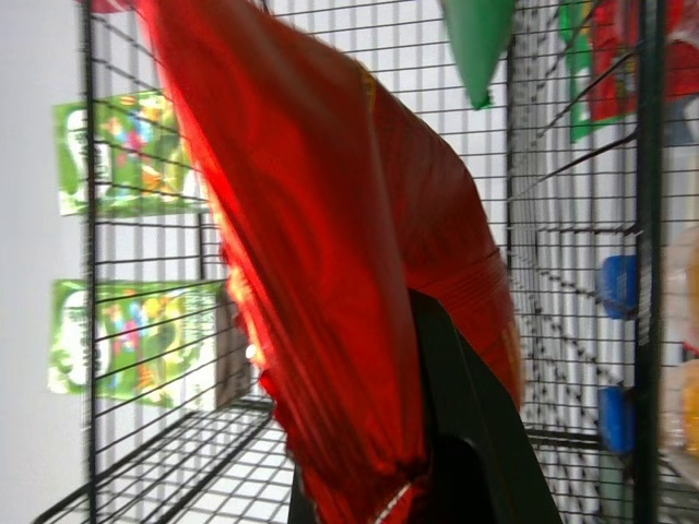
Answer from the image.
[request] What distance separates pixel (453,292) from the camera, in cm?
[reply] 12.1 cm
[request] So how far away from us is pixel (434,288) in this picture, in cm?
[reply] 11.7 cm
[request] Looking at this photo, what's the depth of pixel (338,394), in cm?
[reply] 6.0 cm
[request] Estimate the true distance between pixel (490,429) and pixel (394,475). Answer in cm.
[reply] 1.7 cm
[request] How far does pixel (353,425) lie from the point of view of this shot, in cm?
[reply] 6.0 cm
